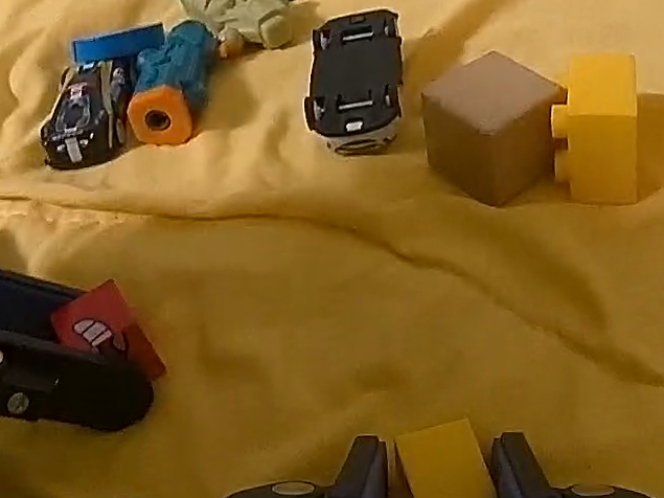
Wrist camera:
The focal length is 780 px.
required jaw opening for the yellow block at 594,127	2.2cm
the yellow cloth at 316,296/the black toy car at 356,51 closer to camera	the yellow cloth
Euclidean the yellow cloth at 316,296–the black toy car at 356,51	9.2cm
